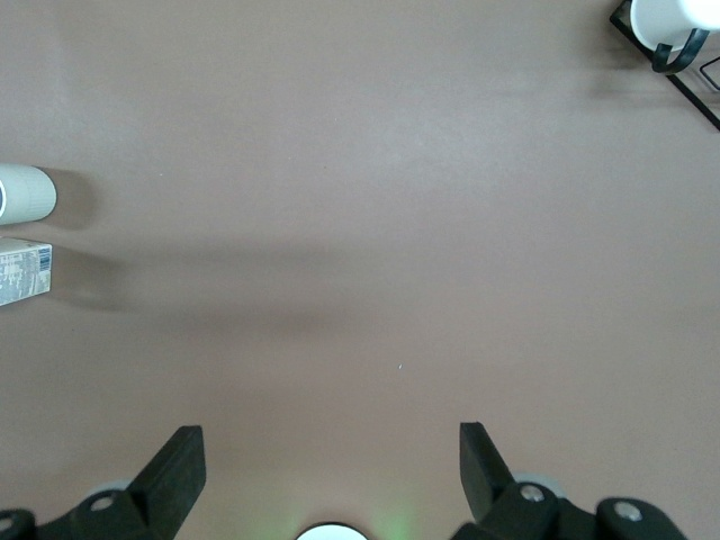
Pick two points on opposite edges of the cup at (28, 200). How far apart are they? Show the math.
True size ~ 7.3 cm
Endpoints: (28, 165), (28, 221)
Size in pixels = 221 - 165 = 56 px
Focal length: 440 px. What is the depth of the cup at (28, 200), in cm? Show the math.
Distance = focal length * true size / size in pixels = 440 * 7.3 / 56 = 57.4 cm
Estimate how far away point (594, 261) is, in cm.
62.3
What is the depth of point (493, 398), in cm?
67.1
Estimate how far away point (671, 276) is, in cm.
62.5
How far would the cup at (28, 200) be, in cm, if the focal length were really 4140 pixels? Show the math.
Distance = focal length * true size / size in pixels = 4140 * 7.3 / 56 = 539.7 cm
